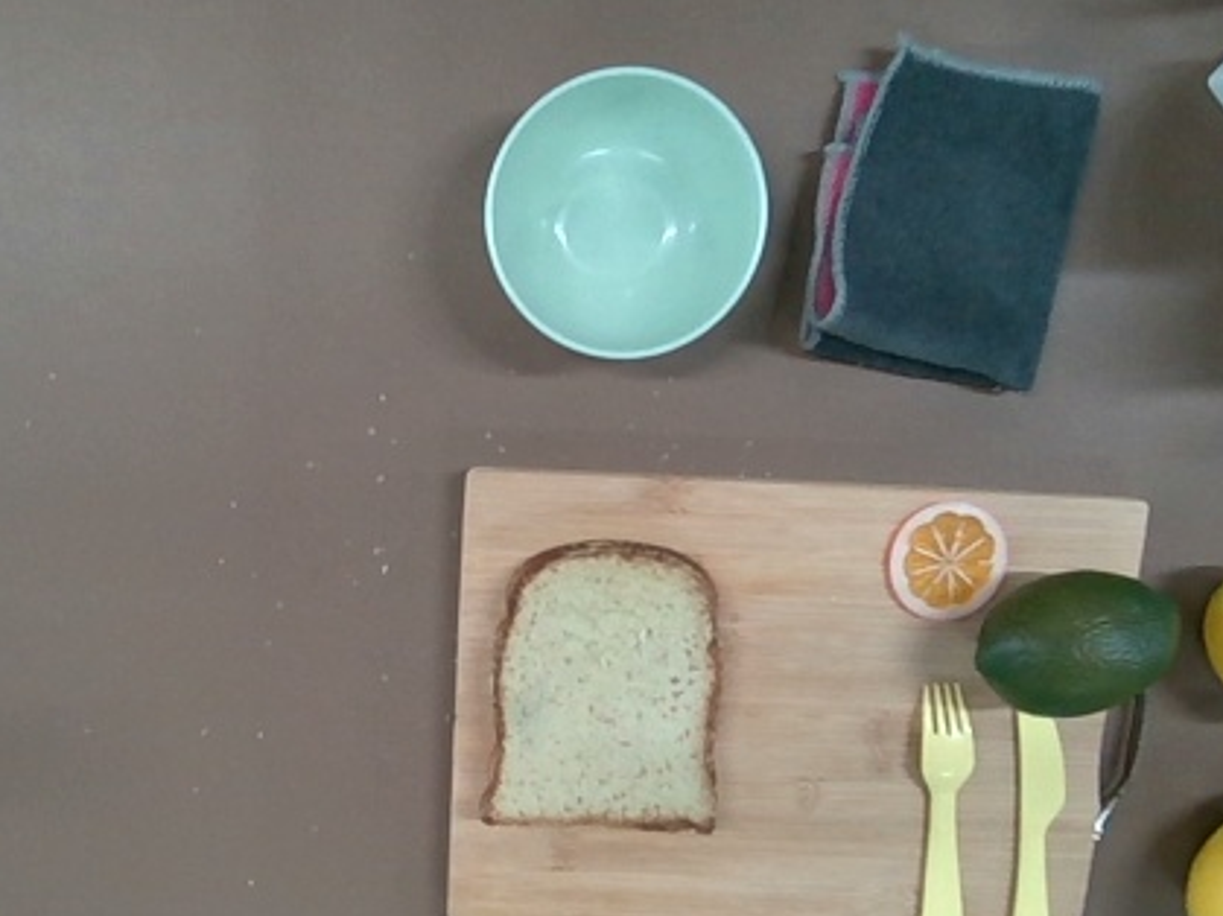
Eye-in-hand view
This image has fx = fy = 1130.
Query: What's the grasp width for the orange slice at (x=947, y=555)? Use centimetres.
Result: 5.6 cm
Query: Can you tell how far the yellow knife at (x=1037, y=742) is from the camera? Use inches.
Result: 21.8 in
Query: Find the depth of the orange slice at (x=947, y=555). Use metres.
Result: 0.538 m
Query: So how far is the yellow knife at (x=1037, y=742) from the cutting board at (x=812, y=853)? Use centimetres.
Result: 12.3 cm
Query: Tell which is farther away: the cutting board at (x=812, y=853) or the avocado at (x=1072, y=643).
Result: the cutting board
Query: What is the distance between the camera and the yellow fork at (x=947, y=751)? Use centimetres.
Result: 55.0 cm
